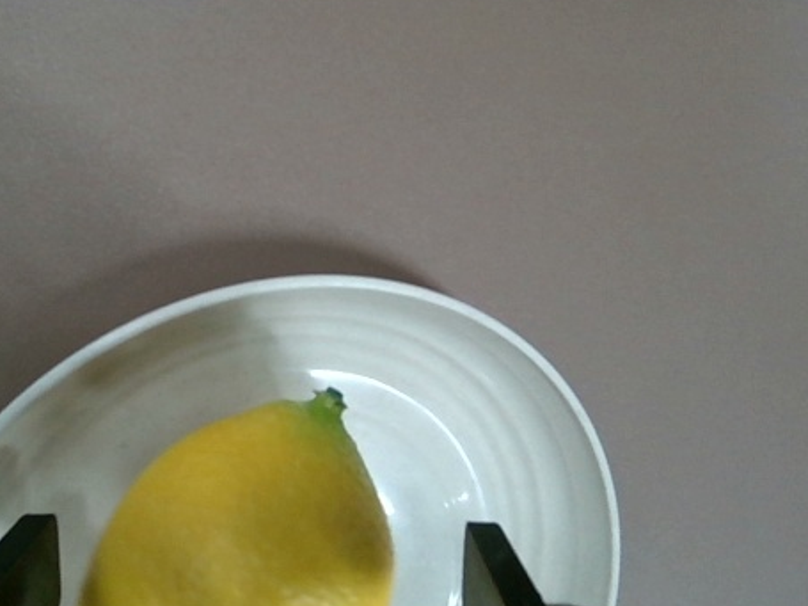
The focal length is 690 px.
(1) Looking from the plate seen at [467, 429] in the image, is the lemon up or down?
Solution: down
(2) If the plate seen at [467, 429] stays put, which way does the lemon go to reach it, right or left?
Solution: right
